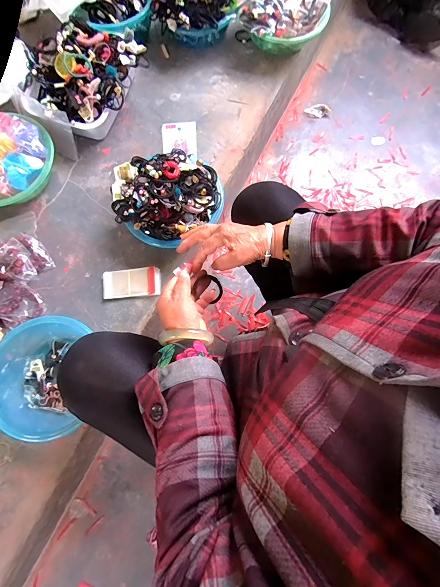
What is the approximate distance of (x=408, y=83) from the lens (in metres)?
1.017

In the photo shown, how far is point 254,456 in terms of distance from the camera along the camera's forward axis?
8.41 inches

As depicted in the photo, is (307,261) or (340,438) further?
(307,261)

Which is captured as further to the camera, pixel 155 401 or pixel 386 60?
pixel 386 60

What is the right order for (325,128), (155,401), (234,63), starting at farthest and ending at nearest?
(325,128)
(234,63)
(155,401)

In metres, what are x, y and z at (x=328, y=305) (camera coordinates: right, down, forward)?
(0.118, 0.013, 0.302)

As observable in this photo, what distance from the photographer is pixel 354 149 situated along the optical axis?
954 mm

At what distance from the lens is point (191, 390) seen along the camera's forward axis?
0.327 metres

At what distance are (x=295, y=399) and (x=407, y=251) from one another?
0.783ft

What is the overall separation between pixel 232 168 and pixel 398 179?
0.598 meters

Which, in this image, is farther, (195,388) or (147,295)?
(147,295)

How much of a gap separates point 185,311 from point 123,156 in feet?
1.826

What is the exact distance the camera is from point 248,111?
75.3 centimetres

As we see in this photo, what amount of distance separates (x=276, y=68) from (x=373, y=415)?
963 mm

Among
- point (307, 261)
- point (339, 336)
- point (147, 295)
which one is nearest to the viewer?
point (339, 336)

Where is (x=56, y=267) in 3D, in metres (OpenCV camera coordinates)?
(-0.380, -0.060, 0.652)

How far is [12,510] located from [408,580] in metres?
0.717

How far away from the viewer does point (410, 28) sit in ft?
3.385

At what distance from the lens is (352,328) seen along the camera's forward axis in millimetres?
215

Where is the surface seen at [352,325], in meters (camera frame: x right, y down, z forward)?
(0.103, 0.025, 0.217)

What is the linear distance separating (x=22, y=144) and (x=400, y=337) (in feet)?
2.588

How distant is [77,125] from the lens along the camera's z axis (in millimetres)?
662

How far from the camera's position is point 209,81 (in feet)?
2.593
